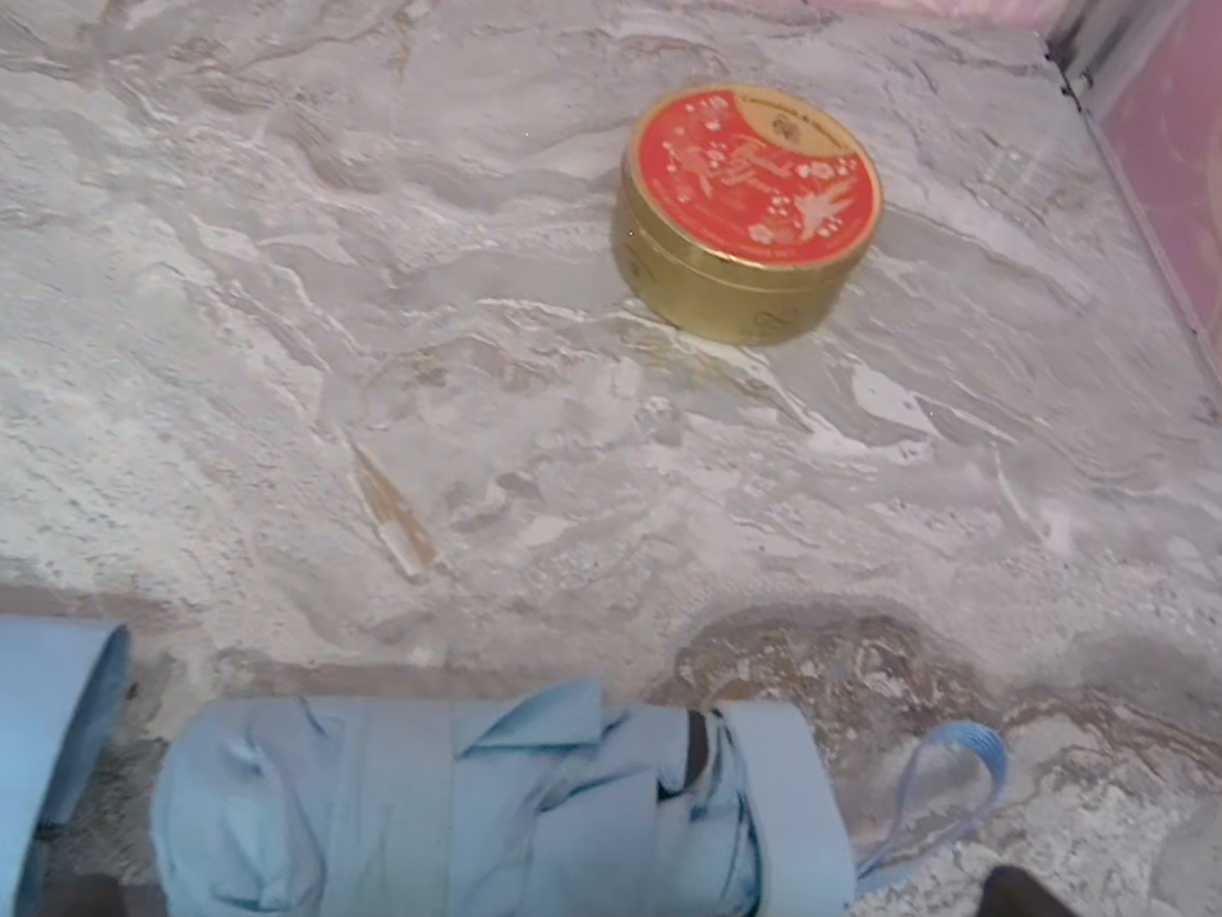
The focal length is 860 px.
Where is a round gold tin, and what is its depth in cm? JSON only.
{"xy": [747, 212], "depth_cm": 31.1}
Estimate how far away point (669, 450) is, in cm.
30.1
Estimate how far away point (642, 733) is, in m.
0.211
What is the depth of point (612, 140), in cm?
38.7
